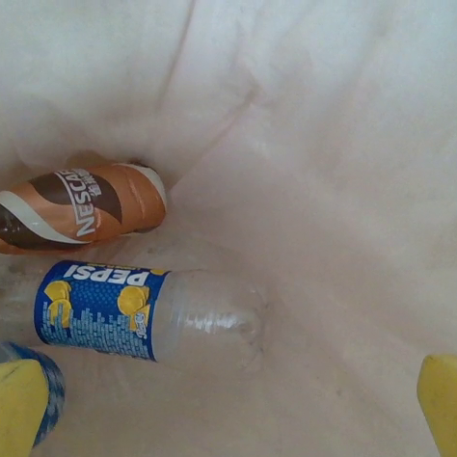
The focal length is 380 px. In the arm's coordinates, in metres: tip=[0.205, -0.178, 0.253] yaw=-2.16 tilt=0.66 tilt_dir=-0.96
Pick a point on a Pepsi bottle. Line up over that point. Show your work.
Pepsi bottle: pixel (148, 312)
Where the gripper would land: (171, 332)
Error right in the image ≈ -0.012 m
Error up in the image ≈ 0.011 m
Image right, in the arm's axes = (cos(yaw), sin(yaw)) = (cos(-2.16), sin(-2.16)) = (-0.556, -0.831)
Image up, in the arm's axes = (-sin(yaw), cos(yaw)) = (0.831, -0.556)
Move = error right * image right + error up * image up = -0.012 * (-0.556, -0.831) + 0.011 * (0.831, -0.556) = (0.016, 0.004) m
Goal = tip + move = (0.205, -0.178) + (0.016, 0.004) = (0.221, -0.174) m
Length of the move = sqrt(0.016^2 + 0.004^2) = 0.016 m
Lined up before the move (within 0.02 m)? 0.016 < 0.02, so yes
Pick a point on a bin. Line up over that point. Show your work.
Bin: pixel (350, 145)
Where the gripper would land: (171, 332)
Error right in the image ≈ 0.055 m
Error up in the image ≈ 0.075 m
Image right, in the arm's axes = (cos(yaw), sin(yaw)) = (cos(-2.16), sin(-2.16)) = (-0.556, -0.831)
Image up, in the arm's axes = (-sin(yaw), cos(yaw)) = (0.831, -0.556)
Move = error right * image right + error up * image up = 0.055 * (-0.556, -0.831) + 0.075 * (0.831, -0.556) = (0.032, -0.087) m
Goal = tip + move = (0.205, -0.178) + (0.032, -0.087) = (0.237, -0.265) m
Length of the move = sqrt(0.032^2 + (-0.087)^2) = 0.093 m
Lined up before the move (within 0.02 m)? 0.093 >= 0.02, so no
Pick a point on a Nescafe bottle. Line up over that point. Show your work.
Nescafe bottle: pixel (62, 217)
Where the gripper would land: (171, 332)
Error right in the image ≈ -0.062 m
Error up in the image ≈ 0.067 m
Image right, in the arm's axes = (cos(yaw), sin(yaw)) = (cos(-2.16), sin(-2.16)) = (-0.556, -0.831)
Image up, in the arm's axes = (-sin(yaw), cos(yaw)) = (0.831, -0.556)
Move = error right * image right + error up * image up = -0.062 * (-0.556, -0.831) + 0.067 * (0.831, -0.556) = (0.090, 0.014) m
Goal = tip + move = (0.205, -0.178) + (0.090, 0.014) = (0.295, -0.164) m
Length of the move = sqrt(0.090^2 + 0.014^2) = 0.091 m
Lined up before the move (within 0.02 m)? 0.091 >= 0.02, so no
